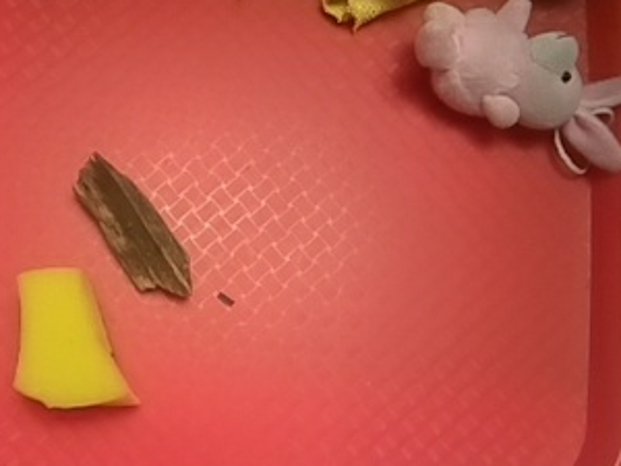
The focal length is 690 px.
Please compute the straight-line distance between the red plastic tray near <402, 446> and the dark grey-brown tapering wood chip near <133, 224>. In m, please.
0.143
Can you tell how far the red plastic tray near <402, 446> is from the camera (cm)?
28.9
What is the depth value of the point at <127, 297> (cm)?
27.7
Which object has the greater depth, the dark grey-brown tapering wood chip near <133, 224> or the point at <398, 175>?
point at <398, 175>
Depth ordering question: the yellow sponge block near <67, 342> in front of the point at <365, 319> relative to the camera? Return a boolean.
true
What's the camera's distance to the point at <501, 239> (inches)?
12.5
